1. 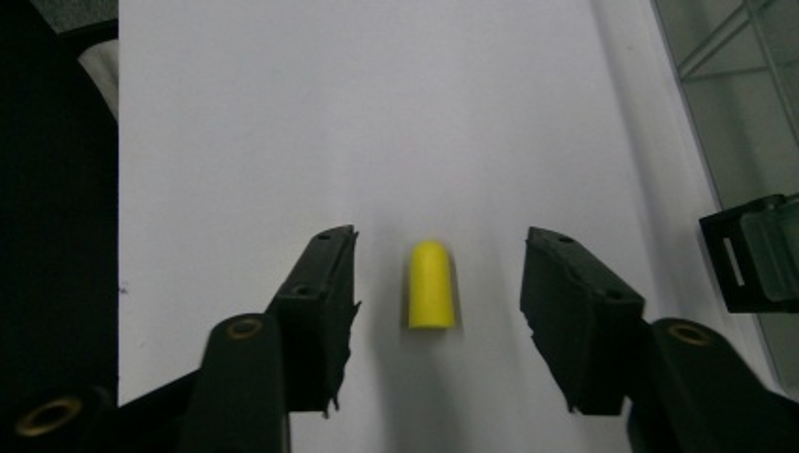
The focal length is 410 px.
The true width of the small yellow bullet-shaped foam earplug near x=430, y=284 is 11 mm.
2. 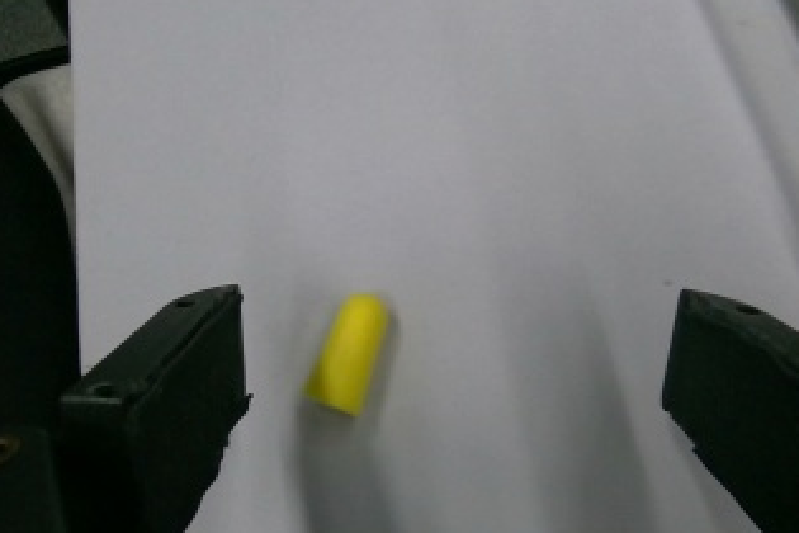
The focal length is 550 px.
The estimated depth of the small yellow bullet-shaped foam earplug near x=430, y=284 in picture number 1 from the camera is 114 mm.
